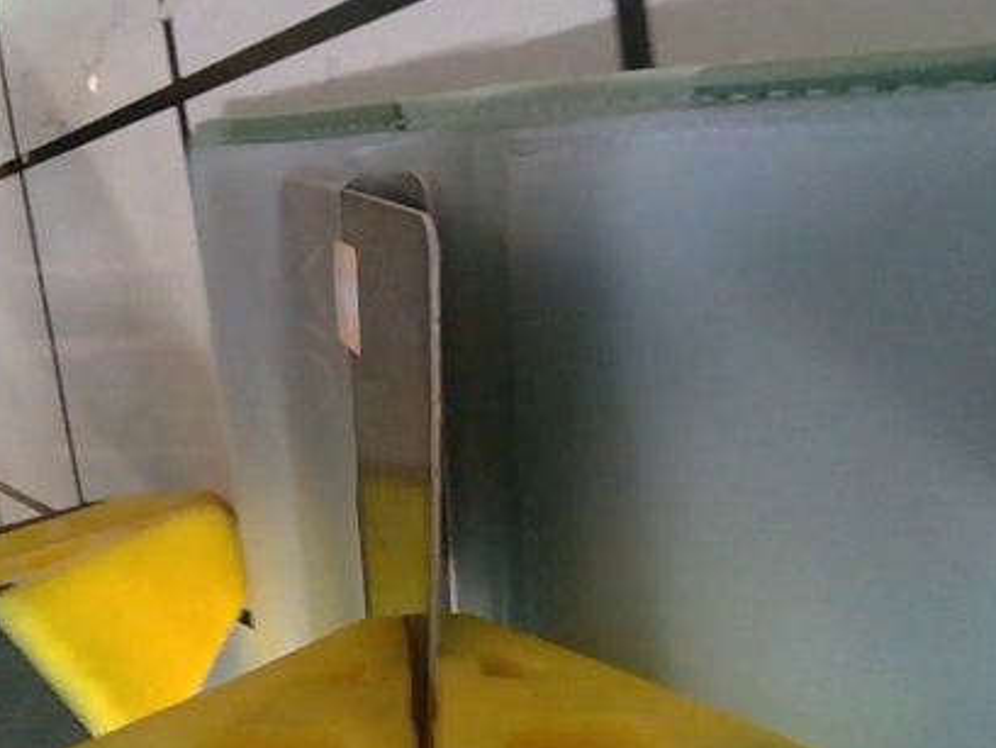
Give me the side offset to the holder seen at column 841, row 454, measured from the fingertips. right by 0.03 m
i need the depth for the holder seen at column 841, row 454 0.07 m
My hand camera: how far up or down to the holder seen at column 841, row 454 from my aim? up by 0.03 m
